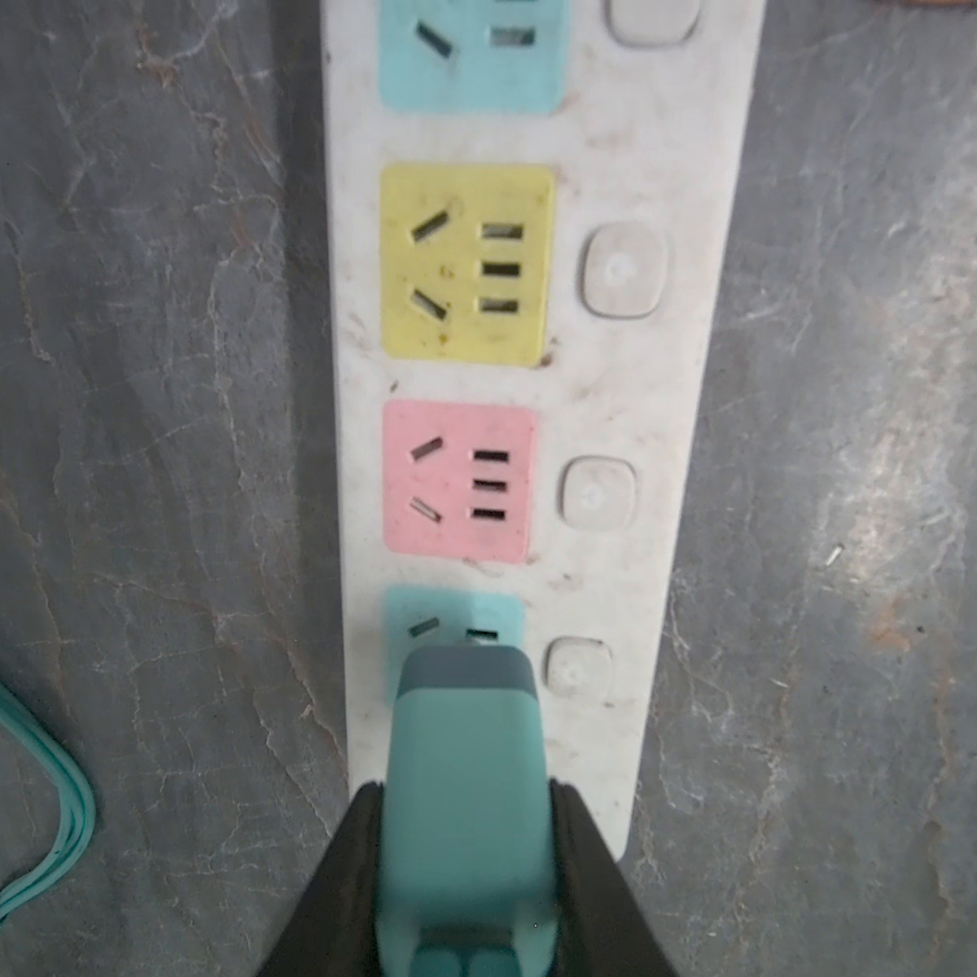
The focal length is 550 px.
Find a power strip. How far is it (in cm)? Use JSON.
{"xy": [536, 130], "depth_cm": 10.0}
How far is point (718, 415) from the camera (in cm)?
14.0
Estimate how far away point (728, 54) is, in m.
0.09
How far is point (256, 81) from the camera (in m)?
0.13
